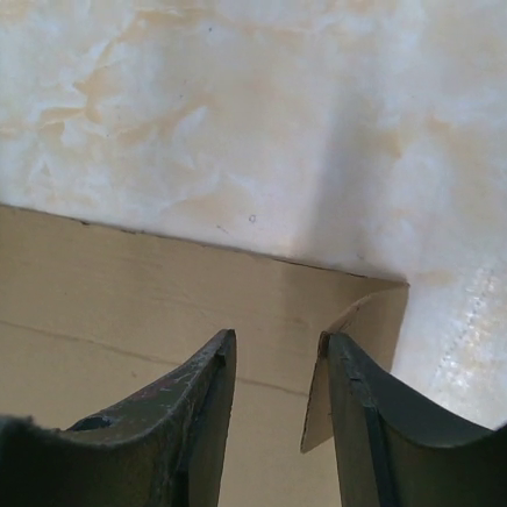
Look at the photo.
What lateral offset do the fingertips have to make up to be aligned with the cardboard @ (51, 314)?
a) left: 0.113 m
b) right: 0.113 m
a) left: 0.113 m
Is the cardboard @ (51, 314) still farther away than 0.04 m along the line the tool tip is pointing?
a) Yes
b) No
a) Yes
